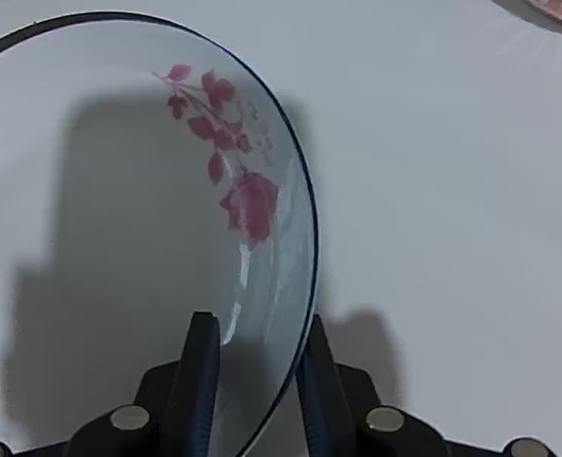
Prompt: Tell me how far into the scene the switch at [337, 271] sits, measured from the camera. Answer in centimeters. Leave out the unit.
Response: Switch not found

